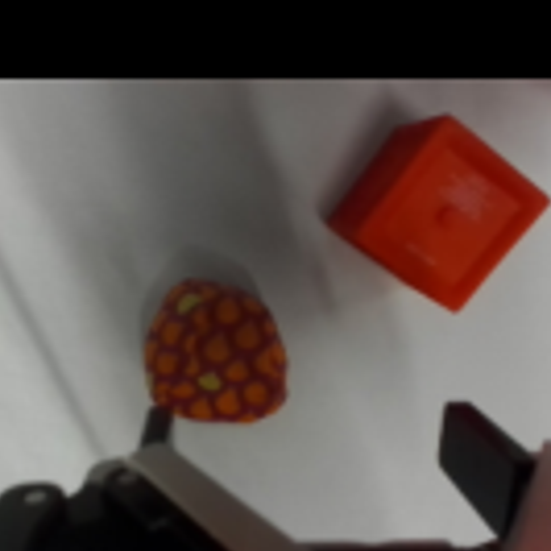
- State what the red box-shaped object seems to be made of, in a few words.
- Plastic, by the look of it
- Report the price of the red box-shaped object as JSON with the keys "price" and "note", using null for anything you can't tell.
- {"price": null, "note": "The price can't be told from the photo."}
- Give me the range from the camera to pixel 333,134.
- 249 millimeters
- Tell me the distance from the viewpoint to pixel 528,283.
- 277 millimeters
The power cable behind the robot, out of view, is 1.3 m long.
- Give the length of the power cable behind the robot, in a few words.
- 1.3 m
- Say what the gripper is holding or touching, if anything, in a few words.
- Holding nothing; one finger may be touching the patterned object
